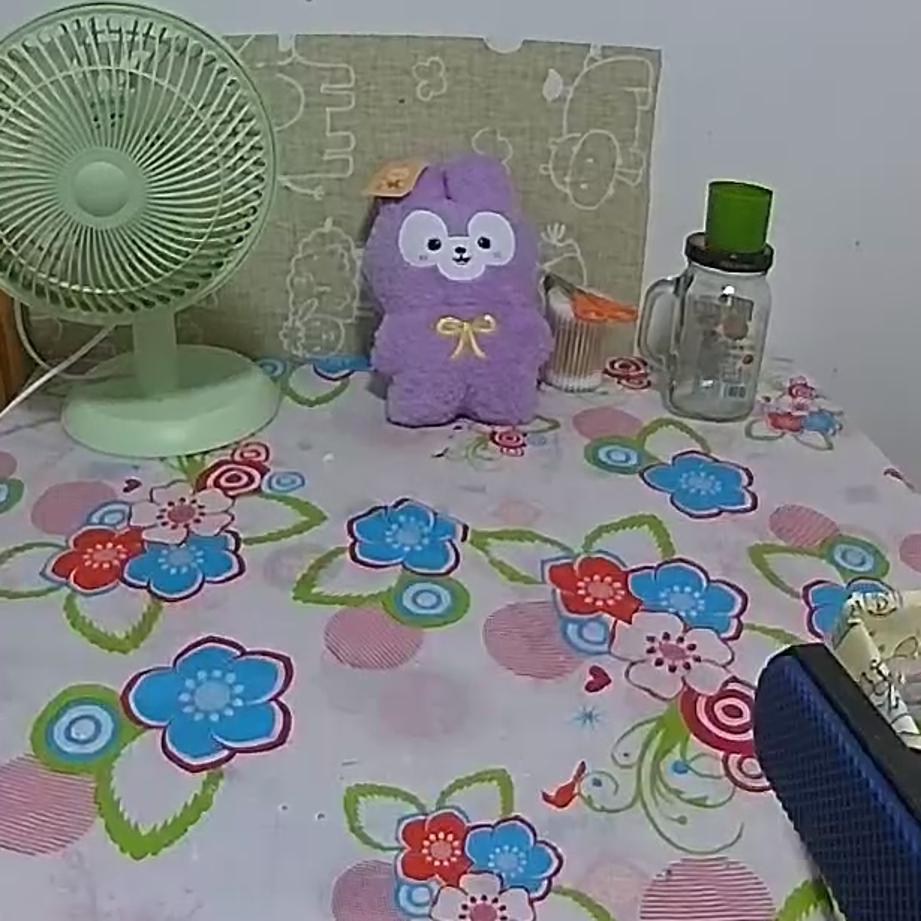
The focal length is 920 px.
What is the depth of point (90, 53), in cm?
51.7
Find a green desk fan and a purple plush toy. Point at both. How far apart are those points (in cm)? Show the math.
Green desk fan: at (111, 140), depth ≈ 53.3 cm
Purple plush toy: at (451, 255), depth ≈ 70.8 cm
Gap in the image plane ≈ 22.6 cm
Depth gap = 70.8 - 53.3 = 17.5 cm
Distance = sqrt(gap in the image plane^2 + depth gap^2) = sqrt(22.6^2 + 17.5^2) = 28.6 cm
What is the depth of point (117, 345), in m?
0.84
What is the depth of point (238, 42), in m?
0.73
